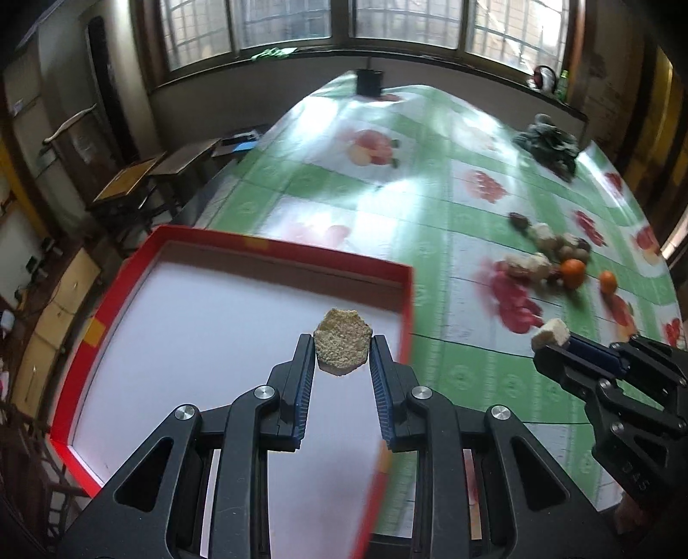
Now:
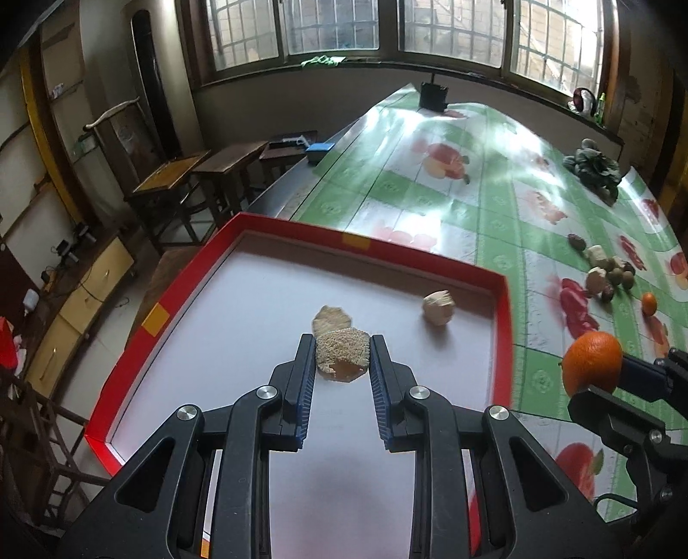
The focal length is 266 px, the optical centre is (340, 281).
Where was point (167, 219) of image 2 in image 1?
[129, 225]
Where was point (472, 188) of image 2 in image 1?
[400, 173]
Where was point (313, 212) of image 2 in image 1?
[230, 215]
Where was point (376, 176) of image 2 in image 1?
[295, 171]
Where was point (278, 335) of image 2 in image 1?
[188, 338]
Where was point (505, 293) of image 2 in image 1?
[409, 285]
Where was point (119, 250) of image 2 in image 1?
[85, 260]
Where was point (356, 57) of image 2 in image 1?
[307, 47]
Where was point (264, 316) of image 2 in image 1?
[178, 321]
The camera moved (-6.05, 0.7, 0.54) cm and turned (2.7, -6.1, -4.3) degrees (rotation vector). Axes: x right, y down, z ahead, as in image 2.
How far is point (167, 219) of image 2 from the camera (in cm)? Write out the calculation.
Match in image 1: (129, 225)
Lens distortion: too large to triangulate
Estimated depth ≈ 153.1 cm
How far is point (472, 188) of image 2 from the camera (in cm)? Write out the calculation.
Match in image 1: (400, 173)
Lens distortion: too large to triangulate
Estimated depth ≈ 33.3 cm
